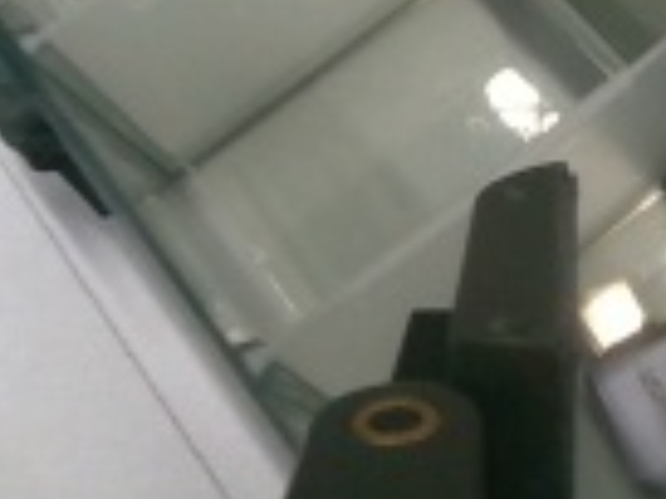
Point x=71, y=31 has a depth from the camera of 13 cm.
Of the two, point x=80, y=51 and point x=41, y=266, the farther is point x=41, y=266.
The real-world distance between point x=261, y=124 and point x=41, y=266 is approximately 4 cm.
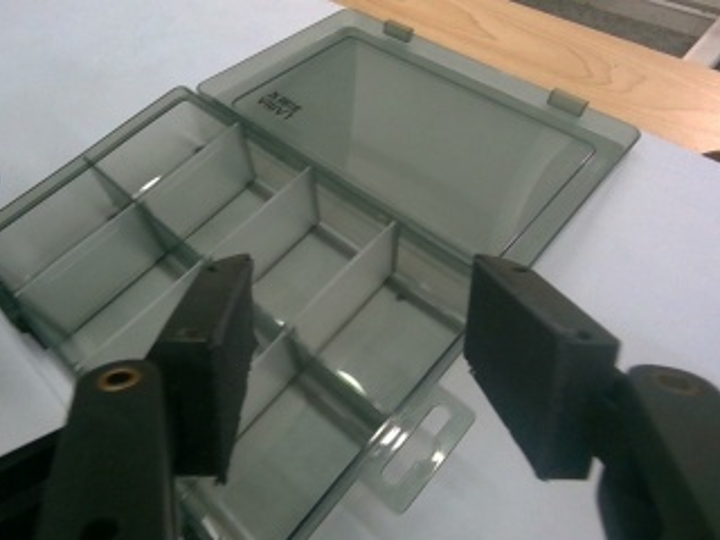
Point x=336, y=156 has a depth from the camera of 28 cm.
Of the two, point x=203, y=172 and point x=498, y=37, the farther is point x=498, y=37.
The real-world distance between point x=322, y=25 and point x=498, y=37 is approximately 13 cm.
